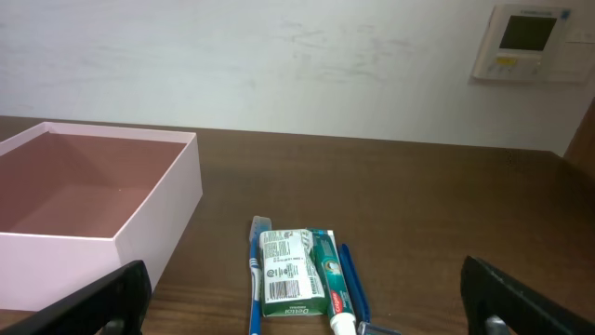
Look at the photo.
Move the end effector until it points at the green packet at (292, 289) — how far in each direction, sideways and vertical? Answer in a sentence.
Relative to where the gripper currently aims, the green packet at (292, 289) lies 0.3 centimeters left and 13.1 centimeters down.

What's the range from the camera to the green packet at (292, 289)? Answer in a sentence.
Looking through the camera, the green packet at (292, 289) is about 25.6 centimeters away.

